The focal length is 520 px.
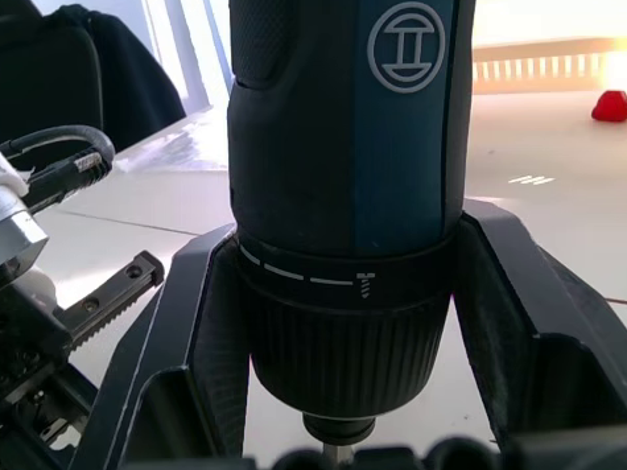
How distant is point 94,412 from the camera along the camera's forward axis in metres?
0.061

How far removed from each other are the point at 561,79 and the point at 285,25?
44.3 centimetres

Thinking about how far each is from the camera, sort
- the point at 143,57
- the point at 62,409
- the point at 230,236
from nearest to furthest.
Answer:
the point at 230,236
the point at 62,409
the point at 143,57

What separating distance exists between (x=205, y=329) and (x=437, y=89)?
4.4cm

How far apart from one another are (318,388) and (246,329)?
0.051 ft

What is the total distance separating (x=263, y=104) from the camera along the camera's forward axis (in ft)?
0.225

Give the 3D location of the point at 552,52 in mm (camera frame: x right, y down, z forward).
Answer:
(202, -154, 434)

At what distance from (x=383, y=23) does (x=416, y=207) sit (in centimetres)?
2.5

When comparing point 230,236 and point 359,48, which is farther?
point 230,236

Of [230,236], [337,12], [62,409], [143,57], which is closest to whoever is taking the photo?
[337,12]

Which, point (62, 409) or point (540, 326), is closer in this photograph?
point (540, 326)

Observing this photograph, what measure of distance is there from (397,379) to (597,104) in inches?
19.86

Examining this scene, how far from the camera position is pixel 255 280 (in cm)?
8.1

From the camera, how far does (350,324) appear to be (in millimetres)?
78

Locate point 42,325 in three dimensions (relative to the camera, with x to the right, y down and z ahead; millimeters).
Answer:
(-82, 27, 156)

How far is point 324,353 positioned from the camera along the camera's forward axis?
0.267ft

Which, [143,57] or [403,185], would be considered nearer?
[403,185]

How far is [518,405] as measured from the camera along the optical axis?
67mm

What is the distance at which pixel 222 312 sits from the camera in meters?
0.077

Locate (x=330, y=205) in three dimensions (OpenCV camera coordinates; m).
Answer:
(0.002, -0.004, 0.071)

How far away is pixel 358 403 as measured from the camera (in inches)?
3.46

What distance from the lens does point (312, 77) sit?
0.213ft
